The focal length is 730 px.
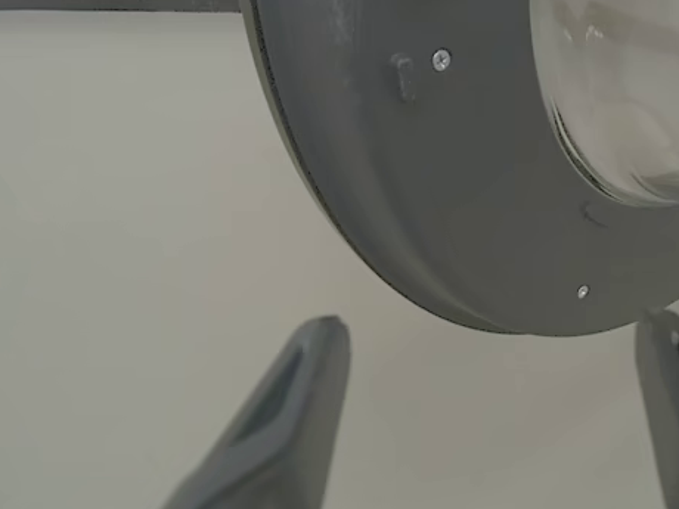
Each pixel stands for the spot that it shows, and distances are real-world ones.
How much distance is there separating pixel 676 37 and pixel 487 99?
0.071 meters

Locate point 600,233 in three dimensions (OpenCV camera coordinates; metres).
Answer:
(0.127, -0.009, 0.338)

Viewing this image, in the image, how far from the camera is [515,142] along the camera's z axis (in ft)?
0.901

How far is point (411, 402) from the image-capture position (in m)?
0.683

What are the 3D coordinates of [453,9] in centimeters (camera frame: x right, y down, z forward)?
(3.6, -8.0, 22.9)

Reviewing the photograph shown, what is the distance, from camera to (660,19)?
228mm

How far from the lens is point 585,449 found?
0.614m

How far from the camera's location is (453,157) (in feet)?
0.860

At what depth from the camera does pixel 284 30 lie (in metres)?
0.224

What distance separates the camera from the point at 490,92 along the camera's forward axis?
0.255 metres

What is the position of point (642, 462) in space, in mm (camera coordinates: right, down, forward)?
(261, 185, 594)

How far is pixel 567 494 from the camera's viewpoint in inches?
22.86

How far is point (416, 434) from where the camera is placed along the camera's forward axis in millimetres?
651
